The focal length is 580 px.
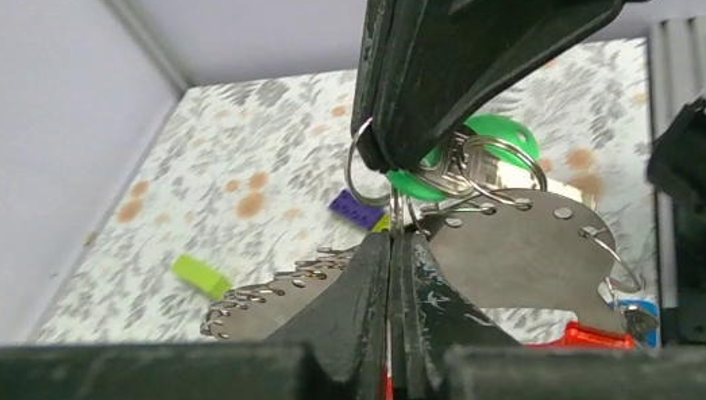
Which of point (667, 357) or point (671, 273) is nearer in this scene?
point (667, 357)

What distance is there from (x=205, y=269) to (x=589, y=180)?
428 mm

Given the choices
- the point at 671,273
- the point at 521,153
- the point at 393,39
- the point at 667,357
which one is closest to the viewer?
the point at 667,357

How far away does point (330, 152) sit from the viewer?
749 mm

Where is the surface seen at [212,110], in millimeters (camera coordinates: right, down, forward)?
(-215, -140, 917)

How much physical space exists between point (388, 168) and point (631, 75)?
606mm

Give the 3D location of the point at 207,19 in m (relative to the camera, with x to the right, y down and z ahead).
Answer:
(-0.215, -0.268, 0.873)

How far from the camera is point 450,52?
0.413 feet

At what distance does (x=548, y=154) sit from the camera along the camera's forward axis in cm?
61.1

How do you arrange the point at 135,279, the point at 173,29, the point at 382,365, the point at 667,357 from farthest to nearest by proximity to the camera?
the point at 173,29 > the point at 135,279 > the point at 382,365 > the point at 667,357

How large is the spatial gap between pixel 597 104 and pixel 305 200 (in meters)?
0.358

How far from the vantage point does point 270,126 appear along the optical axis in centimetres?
83.4

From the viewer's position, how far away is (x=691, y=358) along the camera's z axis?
3.2cm

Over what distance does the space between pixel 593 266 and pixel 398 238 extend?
0.055 metres

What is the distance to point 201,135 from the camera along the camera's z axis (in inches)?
34.74

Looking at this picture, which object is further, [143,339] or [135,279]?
[135,279]

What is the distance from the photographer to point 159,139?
91.7 centimetres

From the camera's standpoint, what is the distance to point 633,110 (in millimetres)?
602

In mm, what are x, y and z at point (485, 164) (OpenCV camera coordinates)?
(34, -9, 147)

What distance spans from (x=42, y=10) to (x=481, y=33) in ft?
2.677

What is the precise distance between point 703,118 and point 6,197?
76.7 cm

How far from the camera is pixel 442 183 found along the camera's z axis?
139mm

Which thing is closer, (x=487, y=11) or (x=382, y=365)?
(x=382, y=365)
